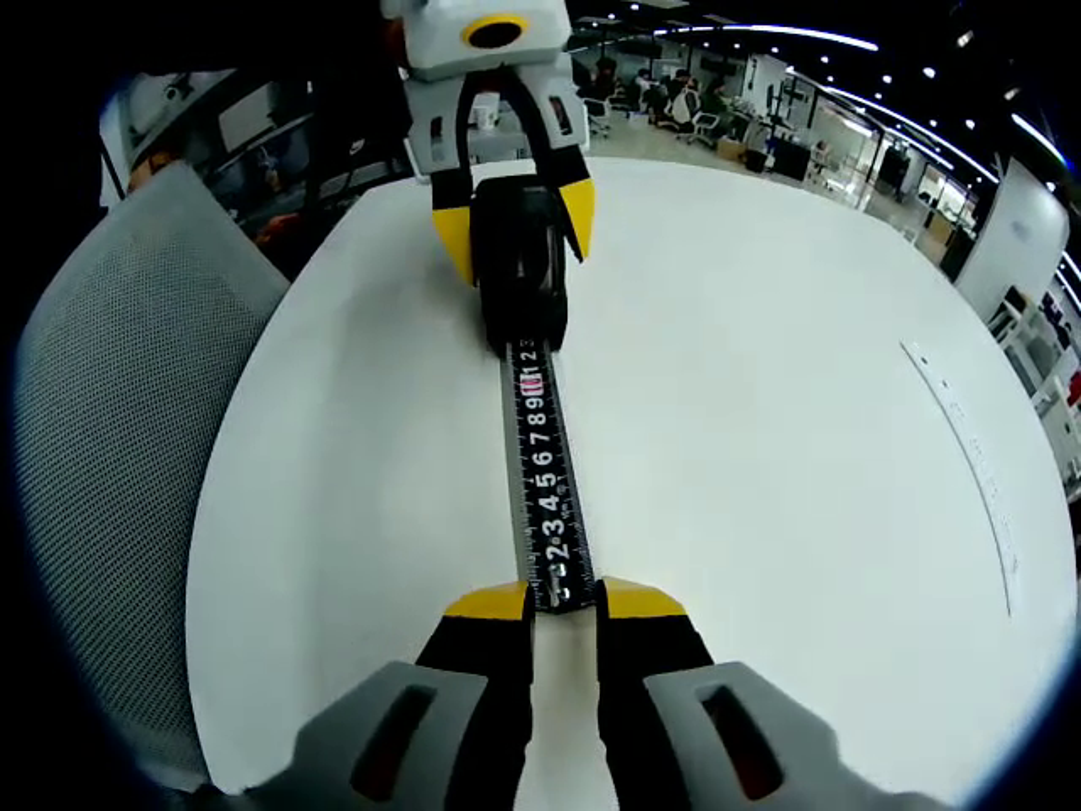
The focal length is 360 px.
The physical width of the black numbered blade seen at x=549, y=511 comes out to 2.1 centimeters.
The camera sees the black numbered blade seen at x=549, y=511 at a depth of 13.3 centimeters.
